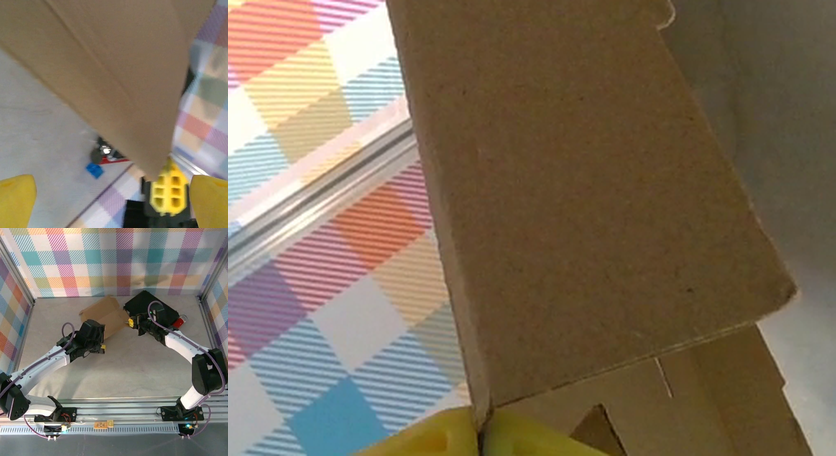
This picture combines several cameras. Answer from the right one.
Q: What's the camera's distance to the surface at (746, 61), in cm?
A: Approximately 28.3 cm.
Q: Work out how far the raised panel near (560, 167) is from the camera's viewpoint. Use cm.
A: It's roughly 9.9 cm from the lens.
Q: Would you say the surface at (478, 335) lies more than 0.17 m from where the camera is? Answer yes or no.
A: no
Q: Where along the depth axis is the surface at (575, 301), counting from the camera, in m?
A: The surface at (575, 301) sits about 0.090 m away.
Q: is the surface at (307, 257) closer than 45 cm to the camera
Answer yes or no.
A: no
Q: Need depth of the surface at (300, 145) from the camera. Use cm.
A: Looks like 70.3 cm.
